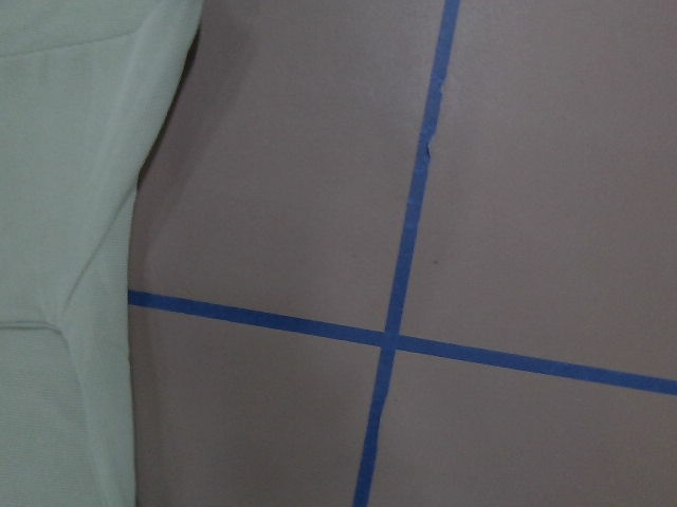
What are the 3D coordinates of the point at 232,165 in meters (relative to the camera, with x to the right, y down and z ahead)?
(-0.072, -0.058, 0.328)

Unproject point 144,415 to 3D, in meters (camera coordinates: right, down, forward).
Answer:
(-0.129, 0.109, 0.324)

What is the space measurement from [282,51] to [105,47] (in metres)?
0.120

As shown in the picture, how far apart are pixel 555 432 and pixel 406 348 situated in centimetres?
11.4

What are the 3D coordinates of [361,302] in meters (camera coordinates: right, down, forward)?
(0.014, 0.034, 0.326)

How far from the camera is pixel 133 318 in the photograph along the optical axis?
12.82 inches

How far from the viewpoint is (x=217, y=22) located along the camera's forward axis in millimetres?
331

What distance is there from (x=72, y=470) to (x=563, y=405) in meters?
0.327

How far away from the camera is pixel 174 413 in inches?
12.74

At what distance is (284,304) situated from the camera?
12.84 inches

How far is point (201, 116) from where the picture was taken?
12.96 inches

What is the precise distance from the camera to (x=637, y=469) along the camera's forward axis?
32.6 centimetres

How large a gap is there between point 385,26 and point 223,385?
0.264 metres

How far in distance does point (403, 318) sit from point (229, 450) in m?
0.145

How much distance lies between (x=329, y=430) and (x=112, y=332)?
0.514ft

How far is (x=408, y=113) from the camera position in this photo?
33.0cm

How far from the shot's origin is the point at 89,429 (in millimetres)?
319

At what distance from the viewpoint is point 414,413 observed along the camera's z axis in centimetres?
32.5
